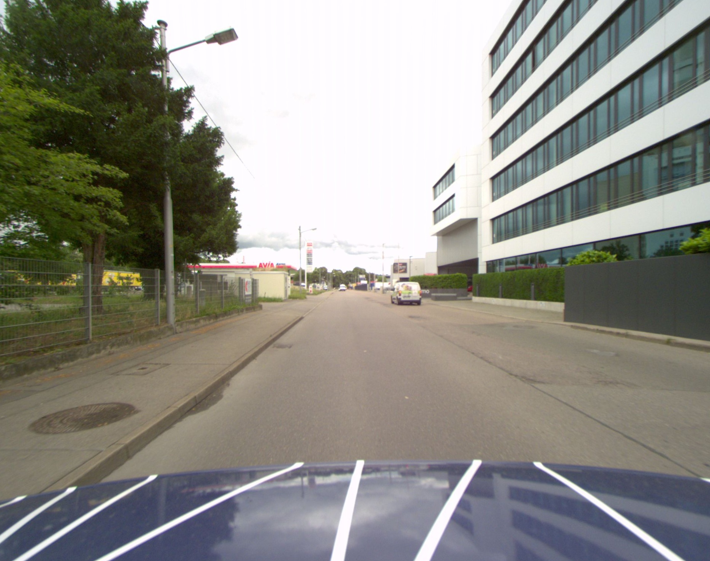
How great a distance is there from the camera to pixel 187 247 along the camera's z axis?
17.5 metres

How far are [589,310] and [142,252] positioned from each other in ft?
55.8

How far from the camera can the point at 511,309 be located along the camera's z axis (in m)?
19.2

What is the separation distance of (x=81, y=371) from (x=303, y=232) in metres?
35.1

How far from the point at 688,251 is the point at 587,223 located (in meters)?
11.6

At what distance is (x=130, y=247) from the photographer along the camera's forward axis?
14831mm

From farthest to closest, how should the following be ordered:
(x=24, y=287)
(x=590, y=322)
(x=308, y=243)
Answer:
1. (x=308, y=243)
2. (x=590, y=322)
3. (x=24, y=287)

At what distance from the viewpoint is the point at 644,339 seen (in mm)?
8224

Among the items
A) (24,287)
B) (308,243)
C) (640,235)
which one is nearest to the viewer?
(24,287)

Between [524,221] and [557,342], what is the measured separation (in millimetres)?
18008

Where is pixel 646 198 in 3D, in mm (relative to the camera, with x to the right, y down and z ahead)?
(12560, -3504, 14661)

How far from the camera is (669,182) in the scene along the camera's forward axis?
44.9ft

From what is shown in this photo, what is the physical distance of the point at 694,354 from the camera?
684 cm

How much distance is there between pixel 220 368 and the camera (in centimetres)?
674

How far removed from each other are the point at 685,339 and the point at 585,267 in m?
3.86

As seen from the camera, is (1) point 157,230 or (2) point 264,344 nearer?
(2) point 264,344

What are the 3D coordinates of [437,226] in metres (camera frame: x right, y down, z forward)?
(11.24, -7.22, 46.53)

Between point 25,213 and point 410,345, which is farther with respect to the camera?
point 410,345

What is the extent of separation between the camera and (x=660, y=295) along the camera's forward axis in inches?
321

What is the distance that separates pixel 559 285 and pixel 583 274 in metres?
6.42

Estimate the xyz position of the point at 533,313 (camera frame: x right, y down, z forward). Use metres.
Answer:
(8.79, 1.62, 16.72)

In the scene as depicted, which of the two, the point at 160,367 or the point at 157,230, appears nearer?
the point at 160,367

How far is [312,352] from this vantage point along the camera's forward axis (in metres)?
8.94
